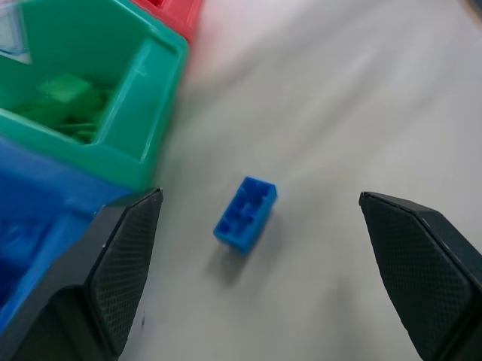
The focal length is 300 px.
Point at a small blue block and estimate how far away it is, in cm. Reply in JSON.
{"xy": [242, 223], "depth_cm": 14.0}
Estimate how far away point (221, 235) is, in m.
0.136
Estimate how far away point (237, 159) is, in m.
0.177
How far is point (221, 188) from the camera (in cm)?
16.7
